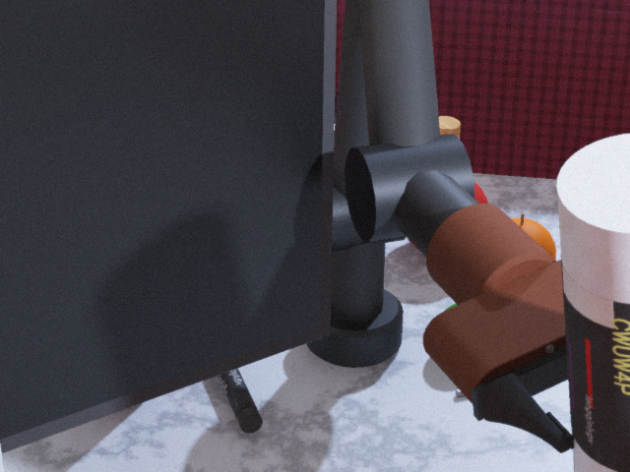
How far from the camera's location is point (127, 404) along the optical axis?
1.00m

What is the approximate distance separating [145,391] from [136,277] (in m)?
0.09

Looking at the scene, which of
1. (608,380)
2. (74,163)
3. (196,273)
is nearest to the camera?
(608,380)

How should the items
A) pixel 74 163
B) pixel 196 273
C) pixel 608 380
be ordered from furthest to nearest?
pixel 196 273, pixel 74 163, pixel 608 380

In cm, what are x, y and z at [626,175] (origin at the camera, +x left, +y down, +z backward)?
(-14.0, -2.7, -71.1)

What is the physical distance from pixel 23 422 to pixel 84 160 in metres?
0.17

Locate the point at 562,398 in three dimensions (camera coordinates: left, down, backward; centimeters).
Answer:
(-18.9, 12.4, -120.8)

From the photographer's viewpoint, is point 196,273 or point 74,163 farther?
point 196,273

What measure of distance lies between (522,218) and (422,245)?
1.305ft

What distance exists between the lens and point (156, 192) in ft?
3.06

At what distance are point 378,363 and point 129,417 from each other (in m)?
0.20

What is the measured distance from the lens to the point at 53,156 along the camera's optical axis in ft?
2.90

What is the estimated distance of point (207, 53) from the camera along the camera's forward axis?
910 mm

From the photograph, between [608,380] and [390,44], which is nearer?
[608,380]

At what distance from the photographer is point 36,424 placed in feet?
3.16

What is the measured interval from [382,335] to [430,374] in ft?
0.16

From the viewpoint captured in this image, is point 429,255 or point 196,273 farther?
point 196,273

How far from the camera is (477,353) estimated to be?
83.1 centimetres

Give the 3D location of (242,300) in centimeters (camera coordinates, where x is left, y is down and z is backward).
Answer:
(4.6, 4.1, -101.1)

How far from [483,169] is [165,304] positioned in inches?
34.53

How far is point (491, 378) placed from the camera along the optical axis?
2.699 feet

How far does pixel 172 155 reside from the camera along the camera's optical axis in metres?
0.93

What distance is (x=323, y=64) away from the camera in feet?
3.15
